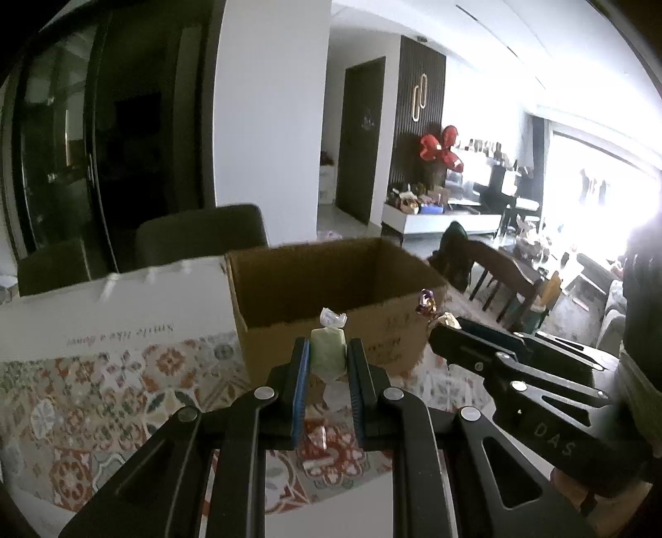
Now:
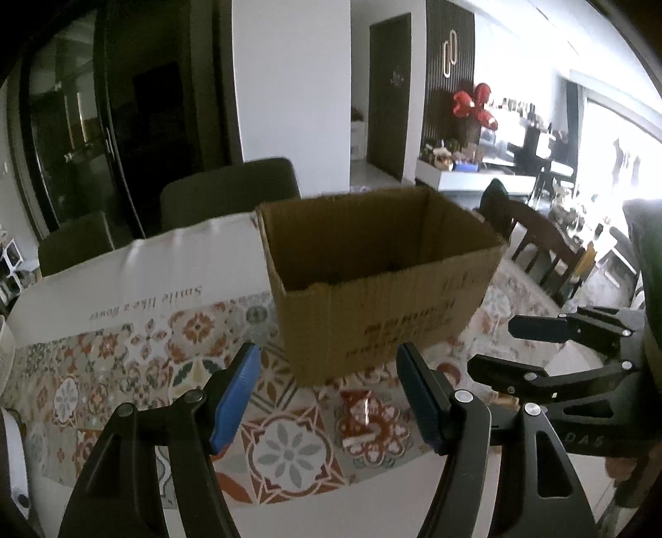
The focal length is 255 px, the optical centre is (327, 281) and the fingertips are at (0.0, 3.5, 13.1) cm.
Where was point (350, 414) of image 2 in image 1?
[309, 440]
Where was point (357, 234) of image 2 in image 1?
[314, 279]
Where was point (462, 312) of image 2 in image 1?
[411, 348]
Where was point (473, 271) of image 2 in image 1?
[415, 310]
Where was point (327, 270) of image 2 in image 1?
[287, 311]
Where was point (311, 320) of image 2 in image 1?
[269, 354]
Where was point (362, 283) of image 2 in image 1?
[316, 321]
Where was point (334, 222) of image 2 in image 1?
[293, 269]
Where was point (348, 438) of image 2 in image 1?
[308, 461]
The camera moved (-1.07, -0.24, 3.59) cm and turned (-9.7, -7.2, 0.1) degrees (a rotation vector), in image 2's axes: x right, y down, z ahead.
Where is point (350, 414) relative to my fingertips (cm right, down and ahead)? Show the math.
Match in image 1: (309, 440)
Lens distortion: too large to triangulate
Depth ≈ 22.8 cm
Right of the camera ≈ 2.2 cm
Down from the camera ≈ 13.2 cm
From the fingertips = (right, down, depth) - fingertips = (2.2, 13.2, 22.8) - (0.0, 3.5, 13.1) = (2.2, 9.7, 9.7) cm
Between the fingers? no
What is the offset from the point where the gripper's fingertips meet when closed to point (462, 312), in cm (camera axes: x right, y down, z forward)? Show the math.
Match in image 1: (411, 348)
Lens distortion: too large to triangulate
Depth ≈ 26.3 cm
Right of the camera ≈ 15.5 cm
Down from the camera ≈ 3.5 cm
From the fingertips = (right, down, depth) - fingertips = (15.5, 3.5, 26.3) - (0.0, 3.5, 13.1) = (15.5, 0.0, 13.2) cm
Between the fingers? no
